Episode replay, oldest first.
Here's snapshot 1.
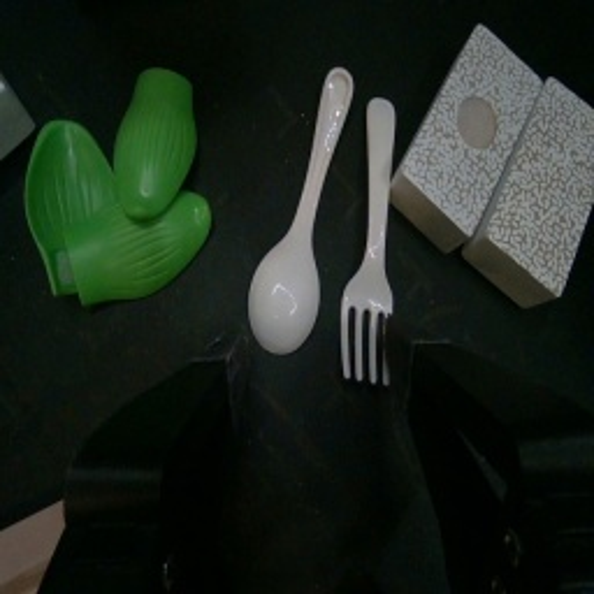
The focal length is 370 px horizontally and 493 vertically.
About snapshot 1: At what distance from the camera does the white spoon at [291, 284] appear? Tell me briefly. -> Looks like 157 mm.
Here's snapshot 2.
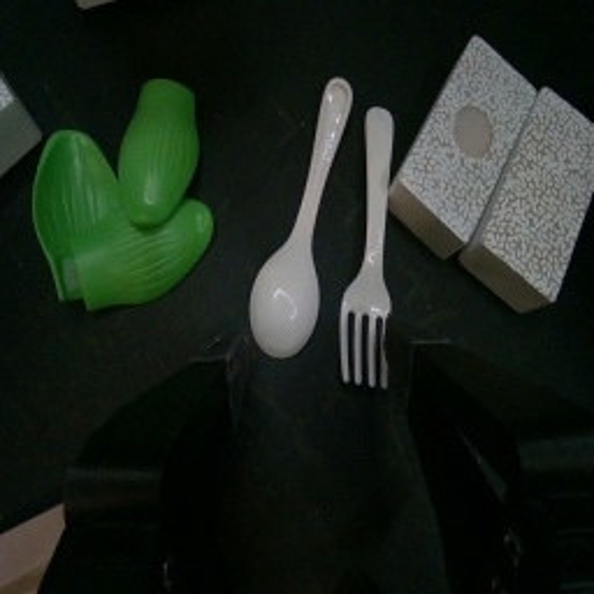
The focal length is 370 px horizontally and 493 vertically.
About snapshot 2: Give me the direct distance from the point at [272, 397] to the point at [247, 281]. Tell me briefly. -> ~41 mm
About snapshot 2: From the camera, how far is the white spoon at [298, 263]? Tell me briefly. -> 163 mm.
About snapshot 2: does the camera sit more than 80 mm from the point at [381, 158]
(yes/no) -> yes
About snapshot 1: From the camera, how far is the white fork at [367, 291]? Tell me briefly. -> Approximately 161 mm.
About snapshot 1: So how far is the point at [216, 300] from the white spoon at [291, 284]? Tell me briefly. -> Somewhere around 33 mm.
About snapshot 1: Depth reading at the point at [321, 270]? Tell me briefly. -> The camera is 166 mm from the point at [321, 270].
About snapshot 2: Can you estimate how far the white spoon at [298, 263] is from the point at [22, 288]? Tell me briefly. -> Just about 122 mm.
